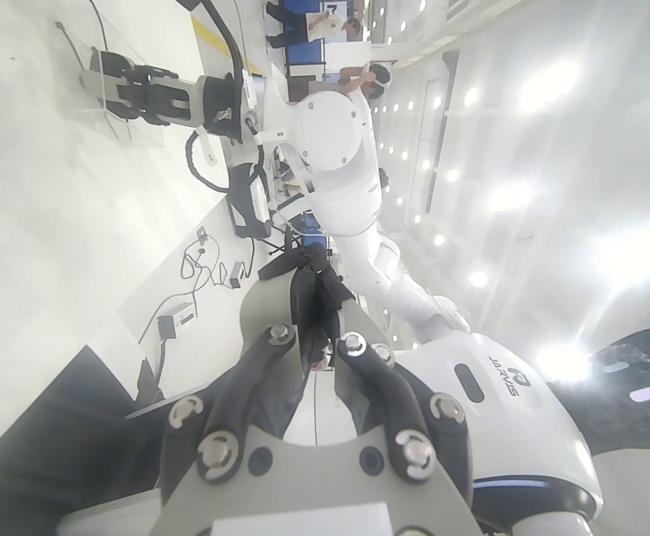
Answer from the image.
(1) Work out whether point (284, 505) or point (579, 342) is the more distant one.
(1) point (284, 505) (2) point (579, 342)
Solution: (2) point (579, 342)
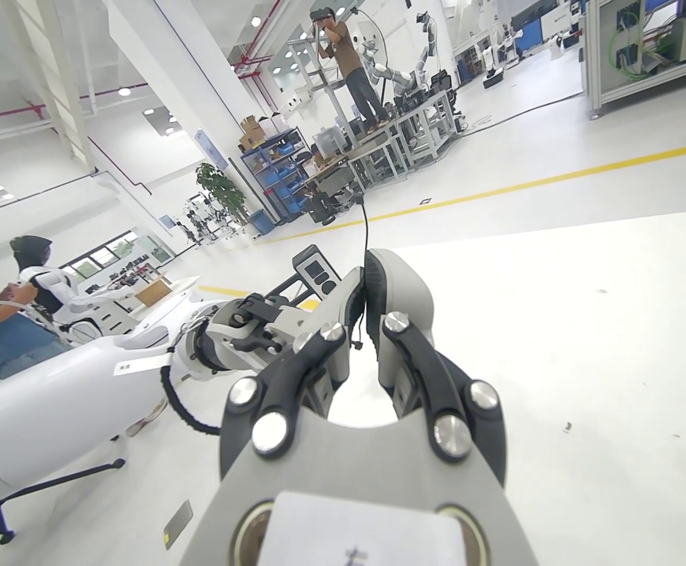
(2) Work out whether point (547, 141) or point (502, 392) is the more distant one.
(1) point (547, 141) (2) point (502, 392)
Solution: (1) point (547, 141)
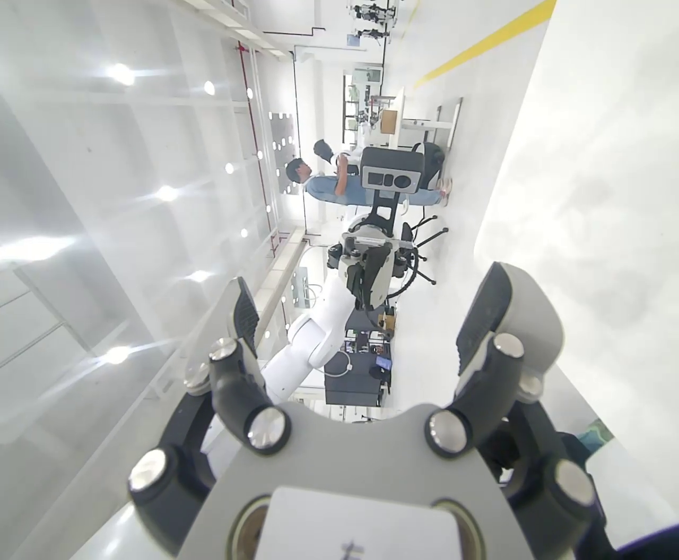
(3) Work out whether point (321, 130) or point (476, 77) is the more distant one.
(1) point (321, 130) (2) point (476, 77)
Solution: (1) point (321, 130)
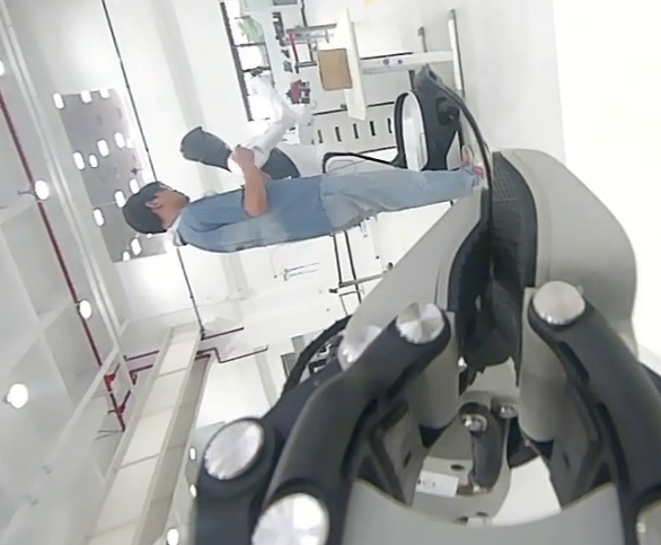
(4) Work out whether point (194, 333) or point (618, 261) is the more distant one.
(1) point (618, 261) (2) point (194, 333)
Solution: (2) point (194, 333)
